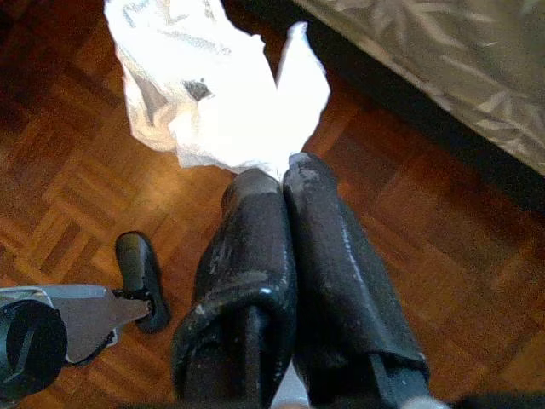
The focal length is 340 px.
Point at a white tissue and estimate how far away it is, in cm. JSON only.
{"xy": [205, 100], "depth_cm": 9.8}
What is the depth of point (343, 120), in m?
0.659
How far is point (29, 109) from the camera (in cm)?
66.6
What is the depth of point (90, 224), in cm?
67.1
